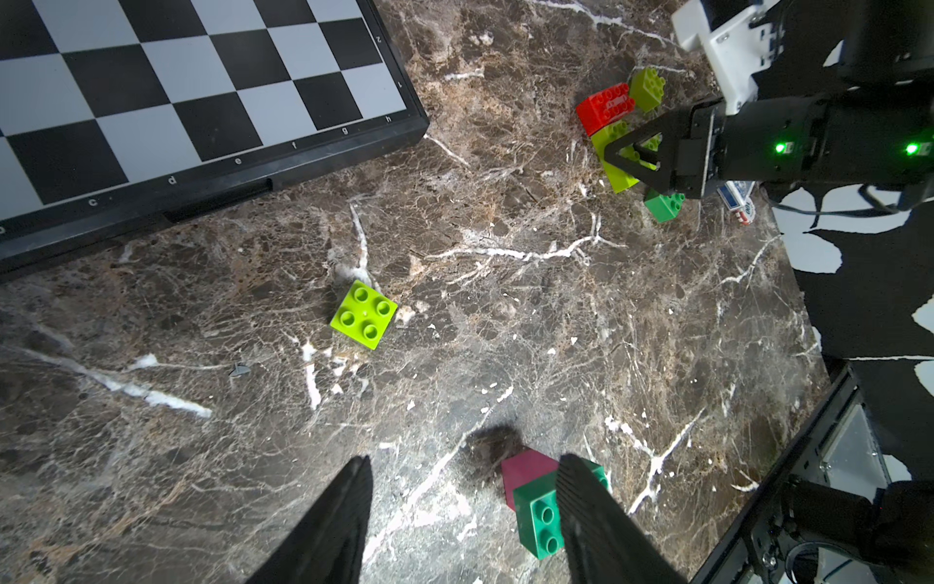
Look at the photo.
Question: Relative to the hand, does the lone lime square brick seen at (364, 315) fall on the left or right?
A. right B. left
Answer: B

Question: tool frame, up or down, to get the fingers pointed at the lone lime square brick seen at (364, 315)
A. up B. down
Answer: B

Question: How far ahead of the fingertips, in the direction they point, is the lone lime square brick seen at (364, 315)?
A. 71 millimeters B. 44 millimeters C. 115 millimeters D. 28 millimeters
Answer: C

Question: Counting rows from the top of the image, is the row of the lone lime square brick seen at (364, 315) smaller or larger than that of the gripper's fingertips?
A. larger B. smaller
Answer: B

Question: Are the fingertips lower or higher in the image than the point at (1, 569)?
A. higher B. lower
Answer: A

